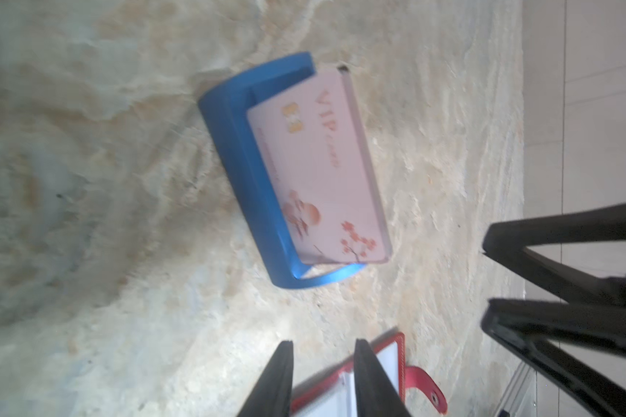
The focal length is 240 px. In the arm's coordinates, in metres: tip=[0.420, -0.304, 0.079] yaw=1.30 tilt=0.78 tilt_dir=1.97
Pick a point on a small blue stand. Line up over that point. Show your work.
Small blue stand: at (247, 176)
Going straight down, the gripper lands at: (253, 301)
Offset right in the picture ~ -0.009 m
Offset up in the picture ~ 0.067 m
Picture right, in the arm's axes = (cos(yaw), sin(yaw)) = (cos(1.30), sin(1.30)) = (0.267, 0.964)
Picture up, in the arm's axes = (-sin(yaw), cos(yaw)) = (-0.964, 0.267)
Move = offset right * picture right + offset up * picture up = -0.009 * (0.267, 0.964) + 0.067 * (-0.964, 0.267) = (-0.067, 0.009) m
Target = tip + move = (0.420, -0.304) + (-0.067, 0.009) = (0.353, -0.295) m
Distance to move = sqrt((-0.067)**2 + 0.009**2) = 0.068 m
Lined up to begin with (within 0.02 m)? 0.068 >= 0.02, so no
